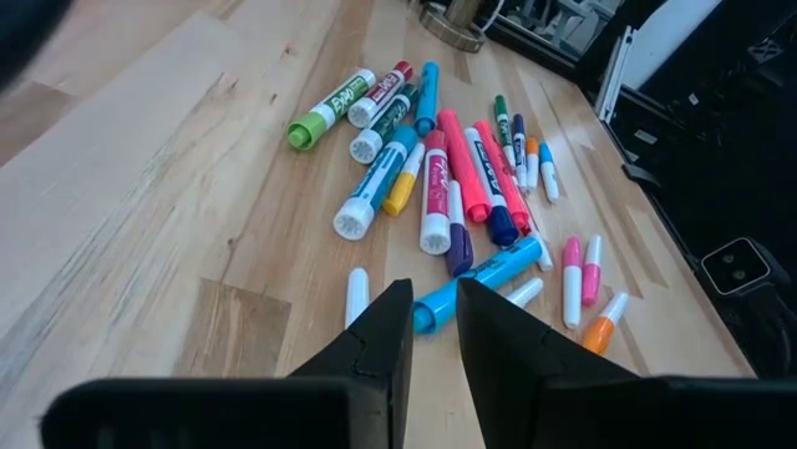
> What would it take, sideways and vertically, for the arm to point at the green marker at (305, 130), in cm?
7.0 left, then 2.7 up
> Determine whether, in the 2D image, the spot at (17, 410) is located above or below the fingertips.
below
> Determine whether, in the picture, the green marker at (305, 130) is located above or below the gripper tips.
above
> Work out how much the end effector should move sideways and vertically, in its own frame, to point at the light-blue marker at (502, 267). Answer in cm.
5.0 right, then 4.9 down
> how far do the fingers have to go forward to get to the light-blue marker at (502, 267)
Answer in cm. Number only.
12.2
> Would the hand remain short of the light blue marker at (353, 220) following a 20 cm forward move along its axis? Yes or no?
no
